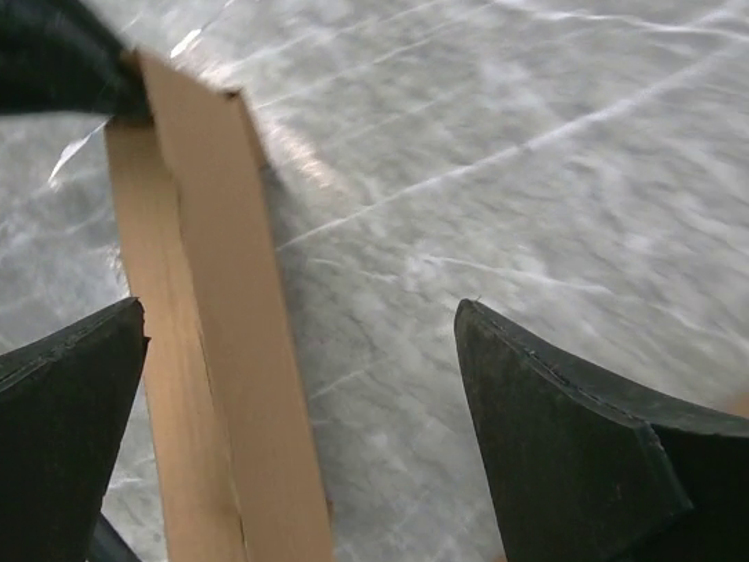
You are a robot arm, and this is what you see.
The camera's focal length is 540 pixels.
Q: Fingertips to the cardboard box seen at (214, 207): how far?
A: 1.7 in.
